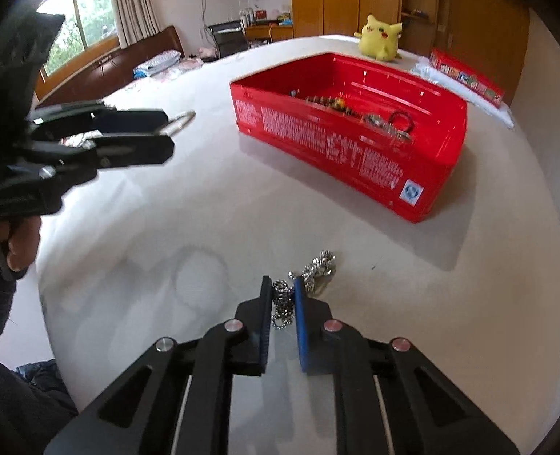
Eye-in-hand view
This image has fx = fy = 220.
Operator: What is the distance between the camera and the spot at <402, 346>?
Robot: The spot at <402, 346> sits about 6.0 cm away.
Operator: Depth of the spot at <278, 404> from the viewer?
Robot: Roughly 10.5 cm from the viewpoint.
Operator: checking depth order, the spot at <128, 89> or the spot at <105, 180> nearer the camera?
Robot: Looks like the spot at <105, 180>.
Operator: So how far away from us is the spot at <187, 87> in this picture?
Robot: 40.8 cm.
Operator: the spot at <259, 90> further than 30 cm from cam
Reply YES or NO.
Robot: NO
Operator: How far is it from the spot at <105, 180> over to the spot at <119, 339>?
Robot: Close to 22.7 cm.
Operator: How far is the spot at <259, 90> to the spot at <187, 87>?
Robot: It comes to 34.6 cm.
